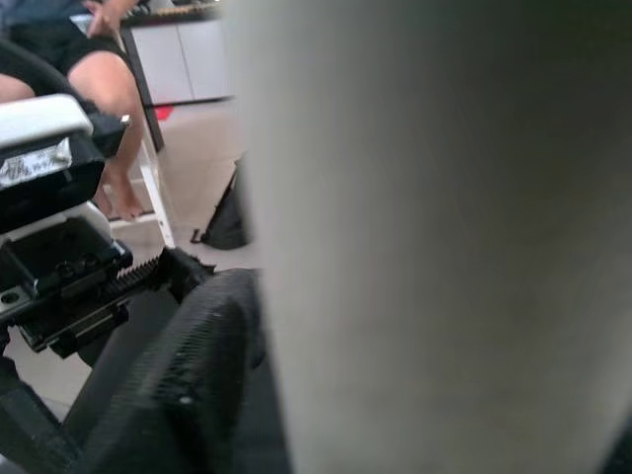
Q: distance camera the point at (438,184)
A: 7.9 centimetres
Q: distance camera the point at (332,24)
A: 7.2 centimetres
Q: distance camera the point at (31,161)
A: 13.0 centimetres
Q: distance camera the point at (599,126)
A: 7.3 centimetres
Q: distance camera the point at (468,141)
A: 7.6 centimetres
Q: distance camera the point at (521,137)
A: 7.4 centimetres
